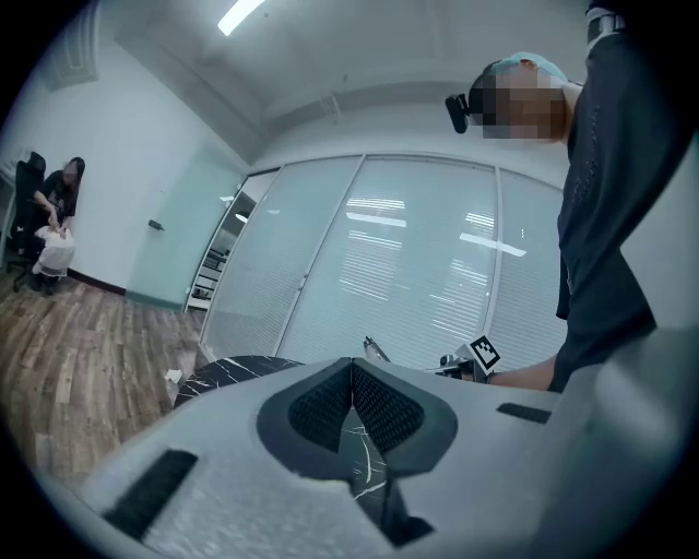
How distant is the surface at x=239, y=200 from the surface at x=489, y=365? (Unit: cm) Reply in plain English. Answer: 333 cm
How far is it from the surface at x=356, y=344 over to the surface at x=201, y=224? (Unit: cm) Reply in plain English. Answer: Roughly 263 cm.
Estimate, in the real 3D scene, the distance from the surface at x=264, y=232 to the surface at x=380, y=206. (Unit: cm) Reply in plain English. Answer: ~109 cm
